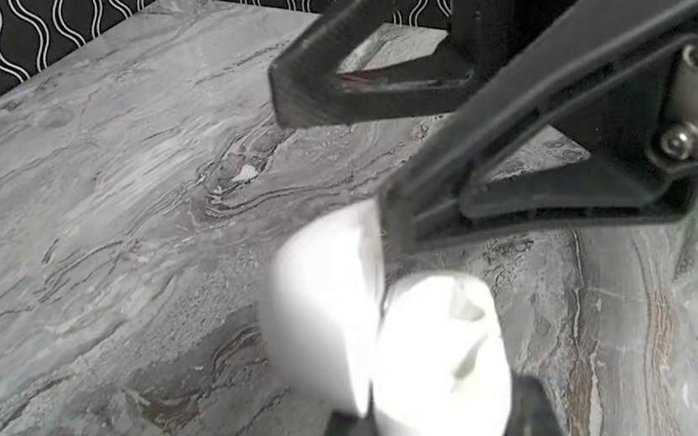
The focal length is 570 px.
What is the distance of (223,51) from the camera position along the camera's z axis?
68.3 cm

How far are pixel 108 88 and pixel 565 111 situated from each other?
2.062ft

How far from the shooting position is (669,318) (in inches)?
14.39

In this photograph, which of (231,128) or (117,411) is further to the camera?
(231,128)

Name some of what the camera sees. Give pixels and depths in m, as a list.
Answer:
- white charging case [437,406]: 0.083 m

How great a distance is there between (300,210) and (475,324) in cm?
39.5

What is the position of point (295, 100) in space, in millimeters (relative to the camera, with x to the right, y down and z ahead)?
(-11, -25, 125)

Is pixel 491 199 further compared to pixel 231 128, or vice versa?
pixel 231 128

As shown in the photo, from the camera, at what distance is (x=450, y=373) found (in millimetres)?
86

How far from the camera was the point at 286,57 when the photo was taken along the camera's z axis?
0.389 ft

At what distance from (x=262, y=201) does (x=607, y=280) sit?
276mm

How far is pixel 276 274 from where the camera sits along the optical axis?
0.09 metres

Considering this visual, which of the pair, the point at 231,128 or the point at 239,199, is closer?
the point at 239,199

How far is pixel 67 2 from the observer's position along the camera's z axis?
2.394 feet

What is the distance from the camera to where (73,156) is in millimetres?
564

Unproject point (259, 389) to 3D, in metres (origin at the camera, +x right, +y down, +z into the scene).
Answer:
(-0.048, 0.089, 0.380)

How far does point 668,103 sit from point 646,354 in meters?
0.28

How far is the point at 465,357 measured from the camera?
87 mm
